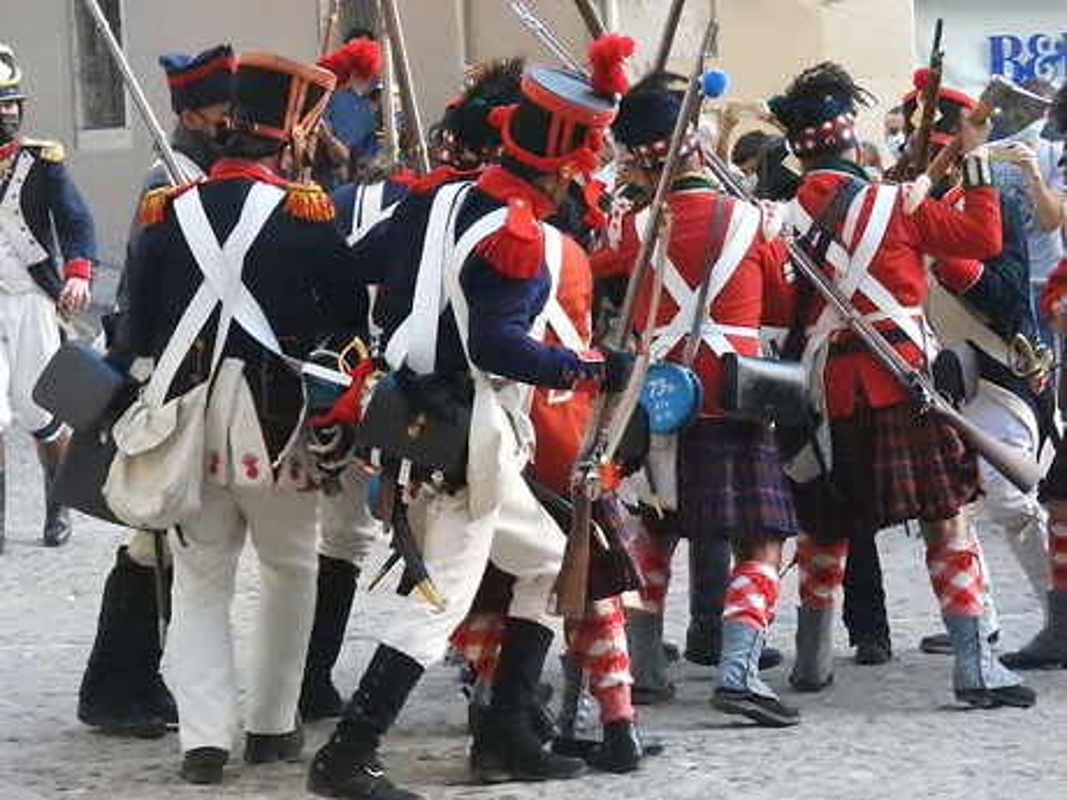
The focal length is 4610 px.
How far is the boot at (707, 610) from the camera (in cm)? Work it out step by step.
Endpoints: (710, 540), (705, 666)
Actual size ~ 38.3 cm
Size in pixels = sqrt((710 - 705)**2 + (666 - 540)**2) = 126 px
Distance from the camera = focal length * actual size / size in pixels = 4610 * 38.3 / 126 = 1401.3 cm
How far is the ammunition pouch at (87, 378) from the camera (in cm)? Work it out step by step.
Endpoints: (53, 355), (126, 404)
Actual size ~ 23.7 cm
Size in pixels = sqrt((126 - 53)**2 + (404 - 355)**2) = 88 px
Distance from the camera = focal length * actual size / size in pixels = 4610 * 23.7 / 88 = 1241.6 cm
